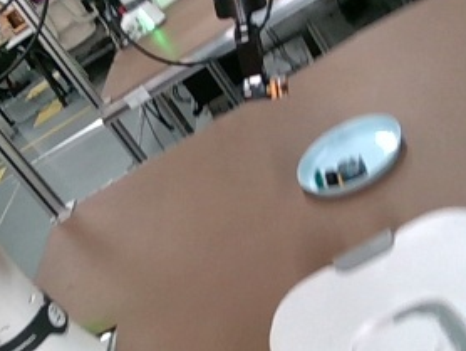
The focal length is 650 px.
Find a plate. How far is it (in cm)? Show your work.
Position in the image: (351, 155)
Edge pixels: (298, 182), (402, 131)
Apparent size = √((402 - 298)² + (182 - 131)²) = 116 px
Actual size ≈ 18.5 cm
Distance from the camera = focal length · actual size / apparent size = 650 · 18.5 / 116 = 103.7 cm
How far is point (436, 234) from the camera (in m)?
0.603
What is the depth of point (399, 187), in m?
0.950
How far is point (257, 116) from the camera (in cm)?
142.8
